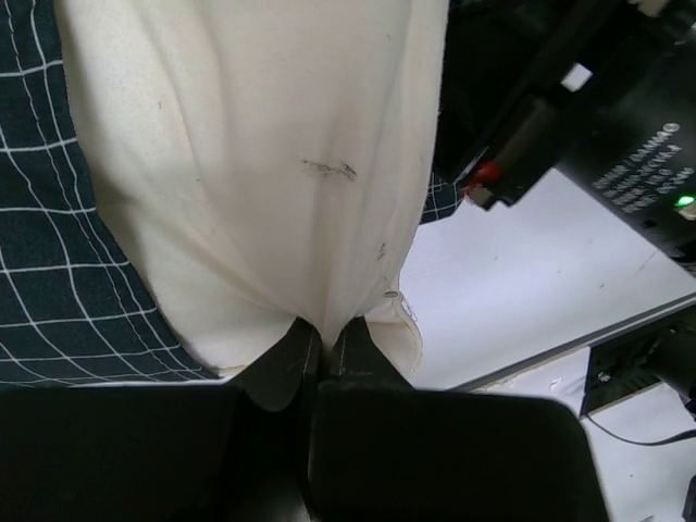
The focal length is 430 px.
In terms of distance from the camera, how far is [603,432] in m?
0.556

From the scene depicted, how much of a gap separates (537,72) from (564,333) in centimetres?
36.7

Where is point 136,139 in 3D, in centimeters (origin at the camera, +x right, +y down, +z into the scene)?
(-8.2, -4.9, 16.5)

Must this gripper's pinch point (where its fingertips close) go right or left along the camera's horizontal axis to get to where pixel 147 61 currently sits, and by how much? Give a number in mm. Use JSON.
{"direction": "left", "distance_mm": 67}

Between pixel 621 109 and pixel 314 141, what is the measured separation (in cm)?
9.6

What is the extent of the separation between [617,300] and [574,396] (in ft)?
0.418

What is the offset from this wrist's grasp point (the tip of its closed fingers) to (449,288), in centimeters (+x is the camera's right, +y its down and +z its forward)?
(9.2, 0.3, 21.4)

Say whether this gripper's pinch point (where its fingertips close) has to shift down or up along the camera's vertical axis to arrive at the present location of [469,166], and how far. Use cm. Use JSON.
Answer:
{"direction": "up", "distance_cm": 5.6}

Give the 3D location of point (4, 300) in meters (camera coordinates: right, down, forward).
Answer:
(-0.173, 0.018, 0.213)

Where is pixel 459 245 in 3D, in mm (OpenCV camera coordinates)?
(90, -16, 345)

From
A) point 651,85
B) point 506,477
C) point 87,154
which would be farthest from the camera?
point 87,154

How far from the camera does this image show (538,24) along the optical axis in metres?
0.136

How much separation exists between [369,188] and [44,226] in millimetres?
164

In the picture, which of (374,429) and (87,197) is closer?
(374,429)

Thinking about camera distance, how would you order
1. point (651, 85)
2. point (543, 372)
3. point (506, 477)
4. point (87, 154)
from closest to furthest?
point (506, 477) < point (651, 85) < point (87, 154) < point (543, 372)

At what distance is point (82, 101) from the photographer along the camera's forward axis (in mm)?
164

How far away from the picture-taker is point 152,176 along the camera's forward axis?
0.560 ft

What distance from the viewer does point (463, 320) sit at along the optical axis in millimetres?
386

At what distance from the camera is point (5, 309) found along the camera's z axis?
0.216 meters

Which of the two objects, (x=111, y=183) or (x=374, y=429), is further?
(x=111, y=183)

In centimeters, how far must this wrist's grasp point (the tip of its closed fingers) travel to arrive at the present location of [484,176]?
7.9

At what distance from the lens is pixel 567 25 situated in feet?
0.414

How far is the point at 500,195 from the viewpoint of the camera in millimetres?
162

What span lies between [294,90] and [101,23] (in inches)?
2.96

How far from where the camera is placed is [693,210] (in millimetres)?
134

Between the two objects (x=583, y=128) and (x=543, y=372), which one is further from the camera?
(x=543, y=372)

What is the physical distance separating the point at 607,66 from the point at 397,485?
0.445 feet
